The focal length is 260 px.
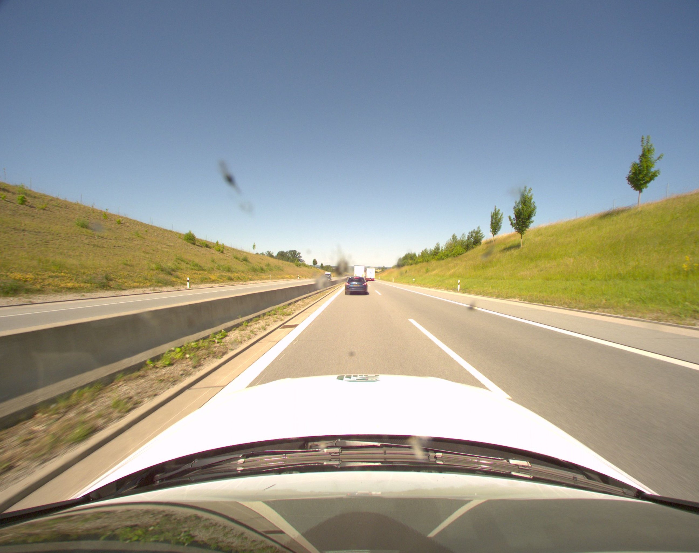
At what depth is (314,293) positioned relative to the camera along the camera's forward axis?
64.9 feet

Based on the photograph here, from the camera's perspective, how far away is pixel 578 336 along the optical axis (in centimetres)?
632

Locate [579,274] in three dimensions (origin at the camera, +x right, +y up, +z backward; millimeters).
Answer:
(13819, 28, -16046)

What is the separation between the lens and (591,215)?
29322 millimetres

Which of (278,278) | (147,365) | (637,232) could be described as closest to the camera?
(147,365)

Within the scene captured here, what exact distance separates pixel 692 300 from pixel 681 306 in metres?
0.54

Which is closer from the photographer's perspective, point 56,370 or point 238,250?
point 56,370

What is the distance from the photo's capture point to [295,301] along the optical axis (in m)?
13.8

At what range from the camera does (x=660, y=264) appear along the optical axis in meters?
12.2

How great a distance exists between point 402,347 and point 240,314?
485 cm

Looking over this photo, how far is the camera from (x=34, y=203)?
2868 cm

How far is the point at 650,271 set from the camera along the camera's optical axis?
12.1 metres

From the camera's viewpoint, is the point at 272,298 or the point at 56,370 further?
the point at 272,298

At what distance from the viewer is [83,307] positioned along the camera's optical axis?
38.4ft

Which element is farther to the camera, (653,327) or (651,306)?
(651,306)

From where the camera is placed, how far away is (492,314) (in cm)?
1008

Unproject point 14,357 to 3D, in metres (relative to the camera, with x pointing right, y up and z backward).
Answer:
(-3.47, -0.83, -2.67)

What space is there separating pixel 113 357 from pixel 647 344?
988 centimetres

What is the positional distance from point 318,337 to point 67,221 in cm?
3792

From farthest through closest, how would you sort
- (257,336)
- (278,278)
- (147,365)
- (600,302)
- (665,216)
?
(278,278) > (665,216) > (600,302) > (257,336) > (147,365)

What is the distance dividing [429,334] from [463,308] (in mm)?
6155

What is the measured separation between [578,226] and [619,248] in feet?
45.2

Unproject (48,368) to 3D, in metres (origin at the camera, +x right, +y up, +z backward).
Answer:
(-3.43, -1.04, -2.93)
